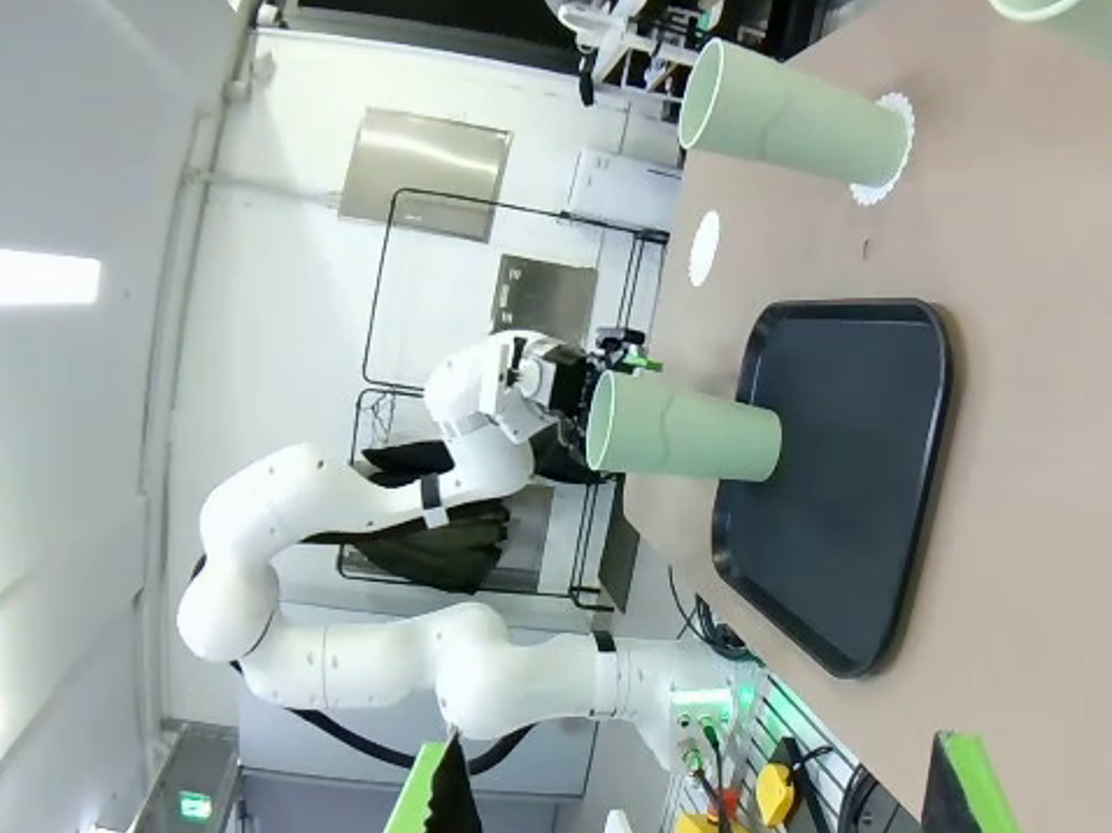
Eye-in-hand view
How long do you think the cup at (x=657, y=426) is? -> I'd guess 16.8 cm.
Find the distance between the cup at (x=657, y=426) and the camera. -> I'd say 68.5 cm.
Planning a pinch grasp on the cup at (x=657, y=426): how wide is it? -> Something like 7.1 cm.
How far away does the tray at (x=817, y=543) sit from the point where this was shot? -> Maybe 65.4 cm.
